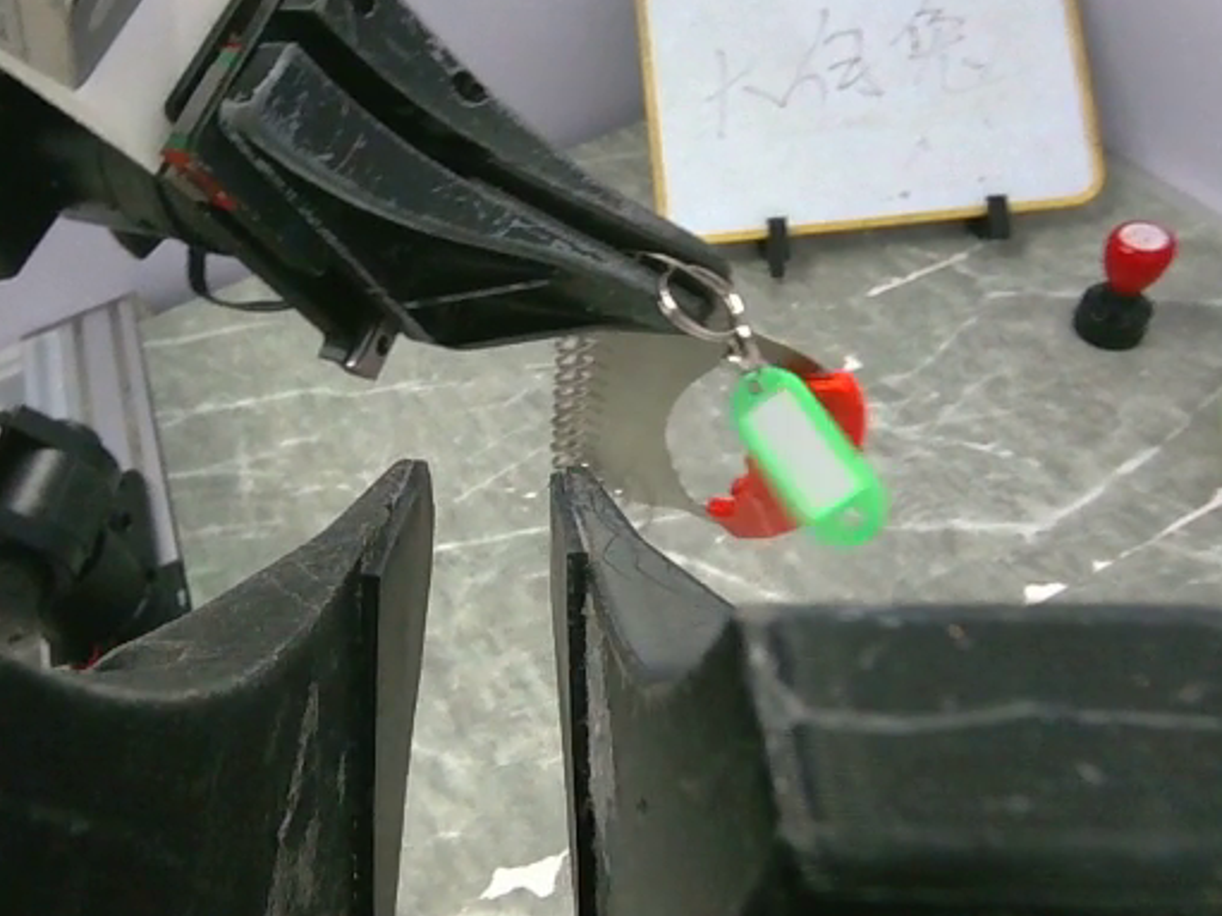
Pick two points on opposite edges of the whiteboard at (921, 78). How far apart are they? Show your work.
Physical size ≈ 30.0 cm
Edge pixels: (650, 115), (1083, 57)
Size in pixels = √((1083 − 650)² + (115 − 57)²) = 437 px
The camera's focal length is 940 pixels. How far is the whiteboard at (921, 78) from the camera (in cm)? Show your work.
Depth = focal length × physical size ÷ size in pixels = 940 × 30.0 ÷ 437 = 64.5 cm
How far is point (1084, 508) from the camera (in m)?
0.506
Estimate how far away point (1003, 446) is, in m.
0.540
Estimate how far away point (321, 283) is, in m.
0.241
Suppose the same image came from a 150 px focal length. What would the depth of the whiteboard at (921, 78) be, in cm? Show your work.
Depth = focal length × physical size ÷ size in pixels = 150 × 30.0 ÷ 437 = 10.3 cm
